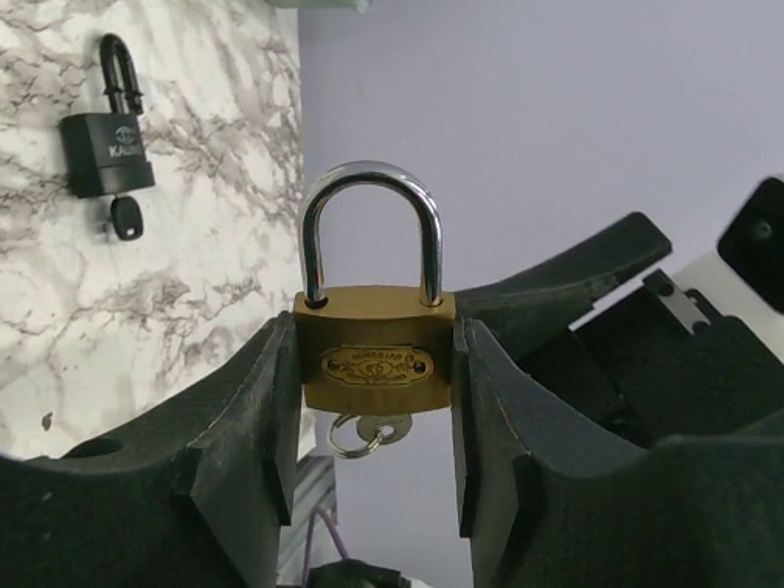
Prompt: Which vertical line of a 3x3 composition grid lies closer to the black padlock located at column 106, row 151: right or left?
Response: left

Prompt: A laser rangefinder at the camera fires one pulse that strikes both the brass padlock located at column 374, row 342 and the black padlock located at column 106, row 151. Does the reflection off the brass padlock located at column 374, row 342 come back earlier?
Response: yes

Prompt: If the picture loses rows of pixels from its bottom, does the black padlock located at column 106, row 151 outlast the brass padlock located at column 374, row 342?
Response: yes

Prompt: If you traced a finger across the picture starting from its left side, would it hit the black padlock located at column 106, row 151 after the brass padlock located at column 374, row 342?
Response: no

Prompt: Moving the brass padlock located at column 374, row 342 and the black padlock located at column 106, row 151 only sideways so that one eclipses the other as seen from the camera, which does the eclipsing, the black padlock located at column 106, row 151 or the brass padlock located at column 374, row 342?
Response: the brass padlock

